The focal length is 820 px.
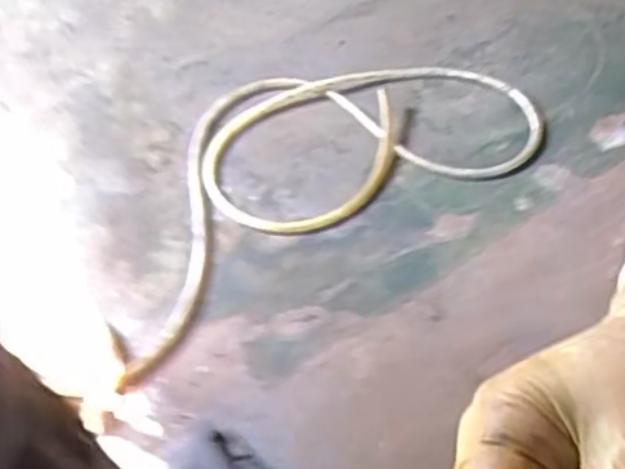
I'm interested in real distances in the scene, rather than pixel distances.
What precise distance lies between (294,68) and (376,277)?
543 mm

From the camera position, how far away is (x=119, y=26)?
1.848 metres

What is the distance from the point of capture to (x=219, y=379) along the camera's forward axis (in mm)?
1366

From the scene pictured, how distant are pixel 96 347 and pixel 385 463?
52.6 cm

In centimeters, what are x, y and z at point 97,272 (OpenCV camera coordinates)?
(-39.1, 6.8, 148.2)

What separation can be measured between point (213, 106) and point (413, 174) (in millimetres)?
447

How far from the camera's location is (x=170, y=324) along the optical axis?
1416 millimetres

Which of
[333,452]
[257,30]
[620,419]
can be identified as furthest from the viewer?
[257,30]

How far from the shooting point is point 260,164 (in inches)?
63.45

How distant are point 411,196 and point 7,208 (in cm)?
80.1

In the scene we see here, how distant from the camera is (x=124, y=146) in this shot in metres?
1.746

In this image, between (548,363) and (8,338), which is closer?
(548,363)

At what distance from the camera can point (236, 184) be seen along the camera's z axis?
5.199 ft

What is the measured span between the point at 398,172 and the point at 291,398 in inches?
19.67

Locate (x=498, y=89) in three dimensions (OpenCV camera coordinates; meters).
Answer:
(0.385, -0.302, 1.692)

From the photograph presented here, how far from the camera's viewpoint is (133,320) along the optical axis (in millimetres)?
1432

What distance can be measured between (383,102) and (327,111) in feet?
0.386

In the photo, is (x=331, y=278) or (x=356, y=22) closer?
(x=331, y=278)

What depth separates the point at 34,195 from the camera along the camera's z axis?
1.641 m

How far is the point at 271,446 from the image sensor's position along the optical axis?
1285mm

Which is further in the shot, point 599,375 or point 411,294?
point 411,294

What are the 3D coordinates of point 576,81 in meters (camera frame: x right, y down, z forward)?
(0.560, -0.325, 1.728)

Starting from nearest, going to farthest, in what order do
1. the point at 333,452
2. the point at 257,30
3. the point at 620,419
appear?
the point at 620,419 → the point at 333,452 → the point at 257,30
